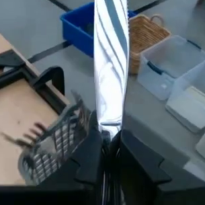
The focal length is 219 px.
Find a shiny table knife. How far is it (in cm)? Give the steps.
Location: (109, 52)
Opposite edges: (94, 62), (128, 62)
Apparent size = 128 - 94 = 34 px
Real size ≈ 1.8 cm
Depth = focal length × real size / apparent size = 219 × 1.8 / 34 = 11.6 cm
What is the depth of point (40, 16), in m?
2.15
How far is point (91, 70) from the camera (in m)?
1.70
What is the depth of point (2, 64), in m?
0.47
